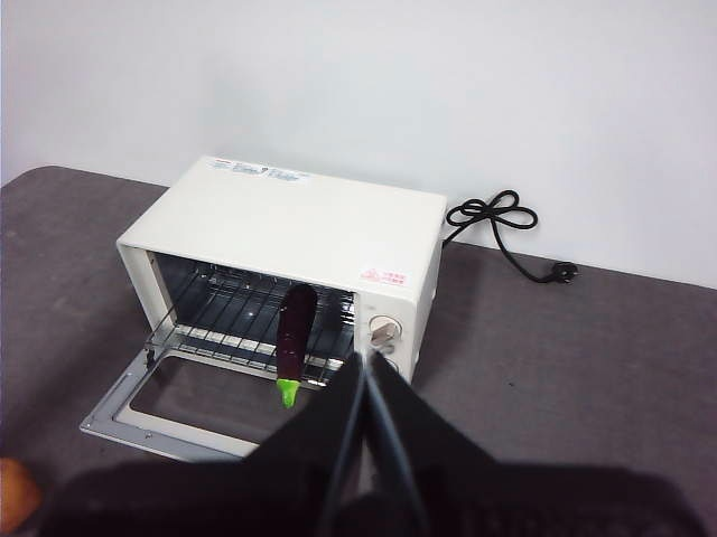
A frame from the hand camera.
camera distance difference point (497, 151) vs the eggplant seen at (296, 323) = 18.7 cm
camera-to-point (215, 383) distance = 68.5 cm
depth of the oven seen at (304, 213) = 64.1 cm
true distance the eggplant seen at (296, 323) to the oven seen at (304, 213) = 14.1 cm
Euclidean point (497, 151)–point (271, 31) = 39.7 cm
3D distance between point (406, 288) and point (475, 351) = 25.5 cm
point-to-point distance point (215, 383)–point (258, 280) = 16.9 cm
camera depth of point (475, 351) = 74.0 cm
